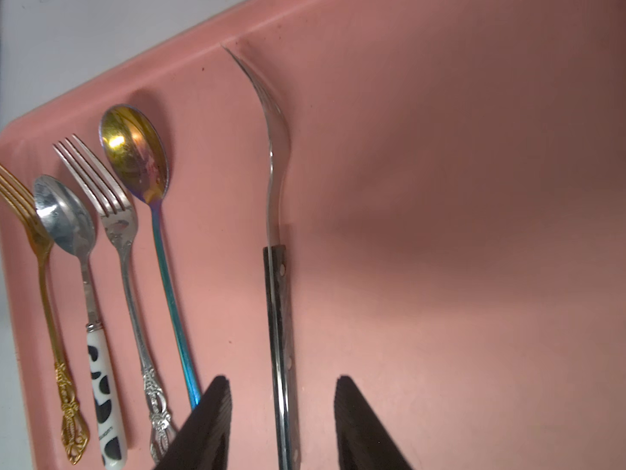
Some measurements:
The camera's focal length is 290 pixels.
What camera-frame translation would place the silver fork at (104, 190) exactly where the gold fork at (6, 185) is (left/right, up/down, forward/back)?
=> left by 7.5 cm, up by 0.5 cm, forward by 1.1 cm
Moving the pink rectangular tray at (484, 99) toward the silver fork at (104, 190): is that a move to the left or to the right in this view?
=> left
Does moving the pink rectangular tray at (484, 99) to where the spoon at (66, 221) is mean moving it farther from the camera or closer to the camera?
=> farther
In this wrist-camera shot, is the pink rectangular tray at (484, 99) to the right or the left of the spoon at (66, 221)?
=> right
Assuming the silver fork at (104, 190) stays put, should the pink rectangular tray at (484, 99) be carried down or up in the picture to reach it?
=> down
